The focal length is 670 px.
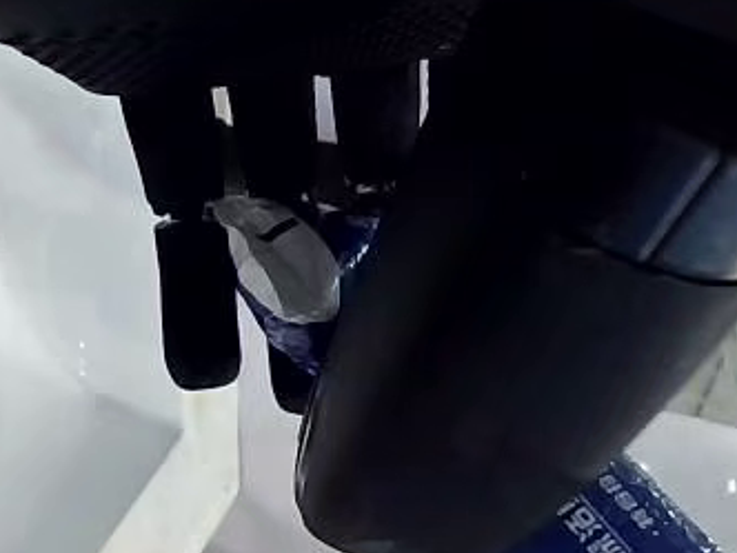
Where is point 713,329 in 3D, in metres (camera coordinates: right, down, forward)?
(0.027, 0.004, 0.054)

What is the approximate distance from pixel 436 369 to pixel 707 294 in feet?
0.07

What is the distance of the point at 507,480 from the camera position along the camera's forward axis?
6.4 centimetres

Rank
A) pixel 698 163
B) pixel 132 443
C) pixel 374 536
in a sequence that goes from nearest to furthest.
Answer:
pixel 698 163
pixel 374 536
pixel 132 443

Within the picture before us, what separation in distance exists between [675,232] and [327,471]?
0.140 feet

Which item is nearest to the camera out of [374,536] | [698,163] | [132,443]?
[698,163]

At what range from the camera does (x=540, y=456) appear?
0.06m

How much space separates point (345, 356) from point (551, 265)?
0.077 ft

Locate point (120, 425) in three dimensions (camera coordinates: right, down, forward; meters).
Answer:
(-0.196, 0.118, 0.522)

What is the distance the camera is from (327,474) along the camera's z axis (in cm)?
7.2

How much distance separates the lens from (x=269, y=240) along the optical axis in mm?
107

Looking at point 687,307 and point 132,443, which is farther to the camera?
point 132,443

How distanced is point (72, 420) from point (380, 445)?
50.1 cm

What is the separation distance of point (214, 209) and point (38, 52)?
57 millimetres

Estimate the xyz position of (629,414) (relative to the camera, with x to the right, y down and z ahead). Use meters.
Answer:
(0.022, 0.012, 0.059)

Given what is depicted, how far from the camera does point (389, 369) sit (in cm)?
6.1

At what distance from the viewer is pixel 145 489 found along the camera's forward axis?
1.638ft

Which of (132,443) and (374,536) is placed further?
(132,443)

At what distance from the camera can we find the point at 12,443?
462 millimetres

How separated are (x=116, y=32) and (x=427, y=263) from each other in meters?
0.04

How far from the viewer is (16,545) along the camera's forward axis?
0.42 metres

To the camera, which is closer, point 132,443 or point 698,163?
point 698,163

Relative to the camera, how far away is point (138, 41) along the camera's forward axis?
0.06m
